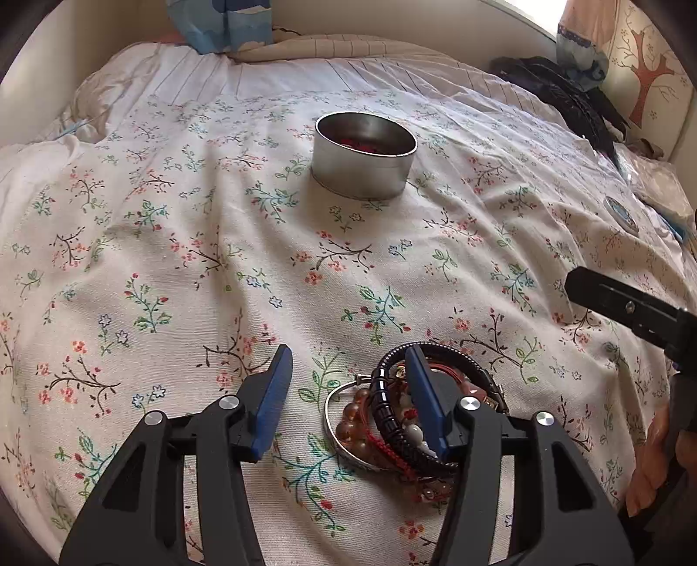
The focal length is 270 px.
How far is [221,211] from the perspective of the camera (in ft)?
0.640

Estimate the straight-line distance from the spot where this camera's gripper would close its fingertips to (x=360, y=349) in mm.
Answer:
25

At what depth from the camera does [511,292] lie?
193mm

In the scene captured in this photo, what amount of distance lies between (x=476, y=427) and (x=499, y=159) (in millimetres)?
316

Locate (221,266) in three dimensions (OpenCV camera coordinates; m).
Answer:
(-0.091, -0.012, 0.181)

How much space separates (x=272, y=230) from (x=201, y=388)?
12.1 cm

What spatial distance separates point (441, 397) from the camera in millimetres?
78

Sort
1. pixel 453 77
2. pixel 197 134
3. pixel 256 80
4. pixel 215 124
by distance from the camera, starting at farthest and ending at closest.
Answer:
pixel 453 77 > pixel 256 80 > pixel 215 124 > pixel 197 134

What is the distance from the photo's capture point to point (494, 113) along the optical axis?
468mm

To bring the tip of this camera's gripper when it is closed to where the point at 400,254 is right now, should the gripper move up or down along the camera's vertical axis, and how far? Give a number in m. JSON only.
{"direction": "up", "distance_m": 0.056}

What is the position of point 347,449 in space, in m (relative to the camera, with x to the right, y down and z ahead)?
(0.001, 0.074, 0.104)

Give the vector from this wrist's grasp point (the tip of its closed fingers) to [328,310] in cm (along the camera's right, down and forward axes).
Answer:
(-1.0, -1.9, 3.4)

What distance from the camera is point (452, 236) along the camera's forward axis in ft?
0.698

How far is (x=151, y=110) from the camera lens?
325mm

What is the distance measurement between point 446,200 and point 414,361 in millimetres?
198

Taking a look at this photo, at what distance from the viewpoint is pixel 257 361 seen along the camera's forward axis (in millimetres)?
127

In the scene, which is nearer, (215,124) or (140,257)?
(140,257)

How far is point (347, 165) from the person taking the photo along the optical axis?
0.209 metres

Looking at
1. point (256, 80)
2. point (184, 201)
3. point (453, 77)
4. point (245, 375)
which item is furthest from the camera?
point (453, 77)

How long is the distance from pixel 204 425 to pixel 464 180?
31.2cm

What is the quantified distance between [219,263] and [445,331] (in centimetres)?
16.6

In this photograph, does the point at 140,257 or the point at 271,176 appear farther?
the point at 271,176

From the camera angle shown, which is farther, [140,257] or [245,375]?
[140,257]

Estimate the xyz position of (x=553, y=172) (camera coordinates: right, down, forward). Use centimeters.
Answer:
(33.1, -17.7, 30.4)

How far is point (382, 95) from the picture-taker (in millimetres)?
433

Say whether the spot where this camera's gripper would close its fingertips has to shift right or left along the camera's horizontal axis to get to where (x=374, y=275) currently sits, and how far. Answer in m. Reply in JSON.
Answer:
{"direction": "right", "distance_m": 0.020}
